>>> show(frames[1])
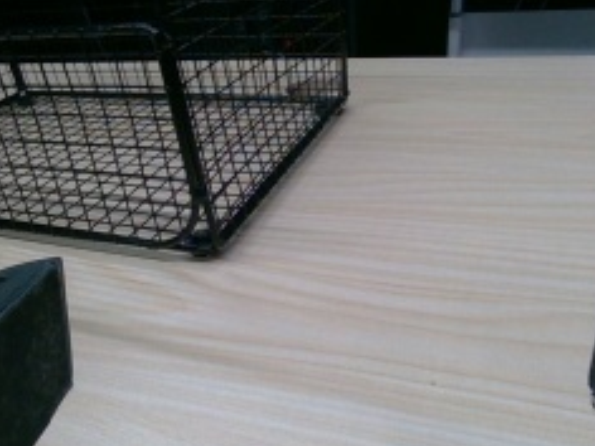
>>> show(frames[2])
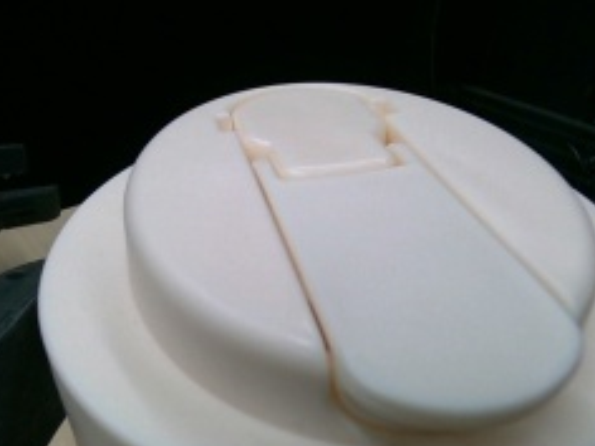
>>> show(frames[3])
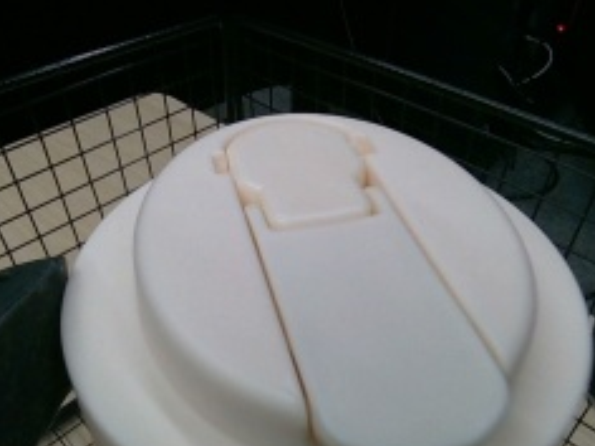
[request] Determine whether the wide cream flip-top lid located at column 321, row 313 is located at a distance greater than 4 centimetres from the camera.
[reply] Yes
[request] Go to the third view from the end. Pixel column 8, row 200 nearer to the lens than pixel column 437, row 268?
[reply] No
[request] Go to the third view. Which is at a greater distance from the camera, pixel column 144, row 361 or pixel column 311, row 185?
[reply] That's pixel column 311, row 185.
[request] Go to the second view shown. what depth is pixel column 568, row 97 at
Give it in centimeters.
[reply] 155.9 centimetres from the camera.
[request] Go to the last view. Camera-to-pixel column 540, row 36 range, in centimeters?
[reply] It's roughly 170.8 centimetres from the lens.
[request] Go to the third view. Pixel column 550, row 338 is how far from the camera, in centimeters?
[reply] It's about 7.1 centimetres away.
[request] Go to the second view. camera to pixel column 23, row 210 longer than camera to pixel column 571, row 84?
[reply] No
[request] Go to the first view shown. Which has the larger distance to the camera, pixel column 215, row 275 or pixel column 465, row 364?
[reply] Pixel column 215, row 275 is deeper.
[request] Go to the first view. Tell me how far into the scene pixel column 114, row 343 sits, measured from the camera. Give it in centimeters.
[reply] I'd say 20.8 centimetres.
